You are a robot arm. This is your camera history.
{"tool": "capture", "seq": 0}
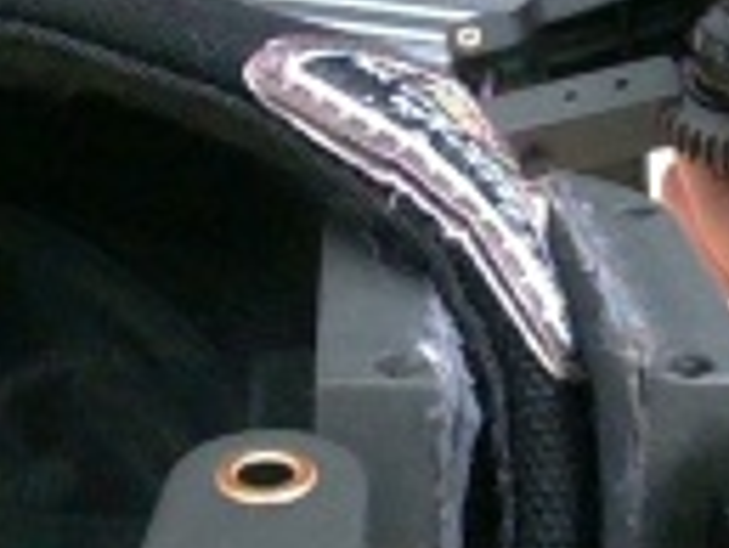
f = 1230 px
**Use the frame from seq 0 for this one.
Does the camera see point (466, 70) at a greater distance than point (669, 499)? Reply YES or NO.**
YES

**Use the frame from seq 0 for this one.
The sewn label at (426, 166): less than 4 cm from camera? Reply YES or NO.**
NO

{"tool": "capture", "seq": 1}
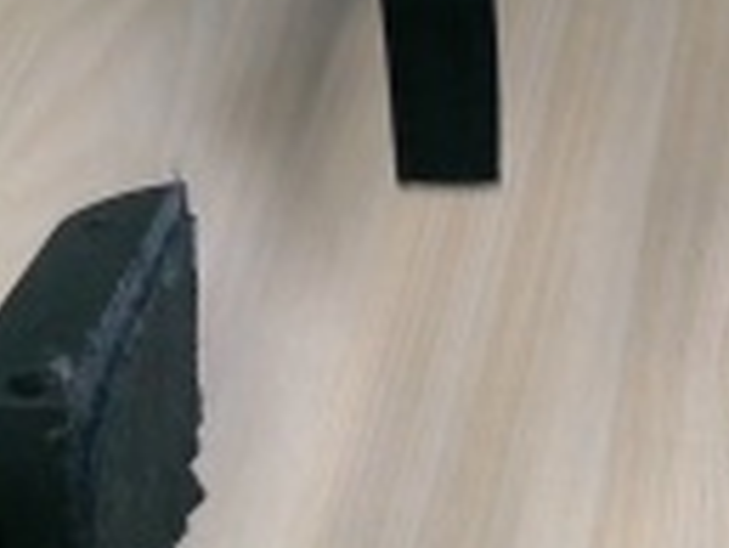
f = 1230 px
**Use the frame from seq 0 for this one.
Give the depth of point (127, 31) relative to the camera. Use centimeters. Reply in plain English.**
The camera's distance to point (127, 31) comes out to 9.9 cm.

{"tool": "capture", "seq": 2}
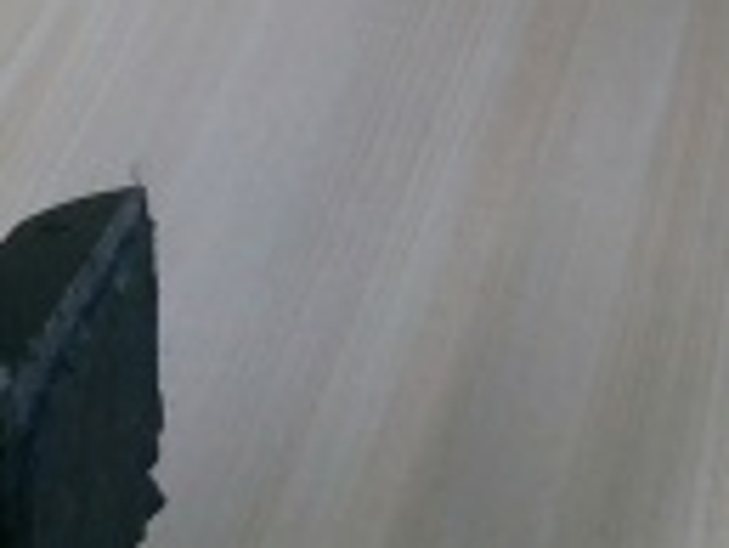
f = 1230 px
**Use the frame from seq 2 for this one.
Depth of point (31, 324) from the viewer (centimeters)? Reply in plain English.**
Point (31, 324) appears at a camera distance of 8.2 cm.

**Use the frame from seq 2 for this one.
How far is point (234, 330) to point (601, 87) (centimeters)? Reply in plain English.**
In the real scene, point (234, 330) and point (601, 87) are separated by 8.3 cm, point to point.

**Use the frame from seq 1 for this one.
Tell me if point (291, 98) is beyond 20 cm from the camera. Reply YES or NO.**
YES

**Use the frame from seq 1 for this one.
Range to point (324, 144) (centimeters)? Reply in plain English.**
The camera's distance to point (324, 144) comes out to 29.6 cm.

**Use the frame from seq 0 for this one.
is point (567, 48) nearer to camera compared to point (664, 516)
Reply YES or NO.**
NO

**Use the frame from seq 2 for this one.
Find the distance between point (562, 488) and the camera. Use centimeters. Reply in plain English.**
The camera's distance to point (562, 488) comes out to 19.1 cm.

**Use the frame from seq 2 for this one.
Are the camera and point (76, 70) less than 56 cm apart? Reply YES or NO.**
YES

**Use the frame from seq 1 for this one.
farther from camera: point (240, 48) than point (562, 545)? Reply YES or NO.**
YES

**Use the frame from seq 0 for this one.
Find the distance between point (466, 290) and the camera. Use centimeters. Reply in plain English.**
Judging by eye, point (466, 290) is 9.1 cm from the camera.

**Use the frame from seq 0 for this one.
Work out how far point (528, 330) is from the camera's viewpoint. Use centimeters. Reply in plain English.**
Measured from the camera, point (528, 330) is 9.0 cm away.

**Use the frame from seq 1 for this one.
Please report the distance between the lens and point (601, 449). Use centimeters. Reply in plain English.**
The image puts point (601, 449) at a depth of 25.1 cm.

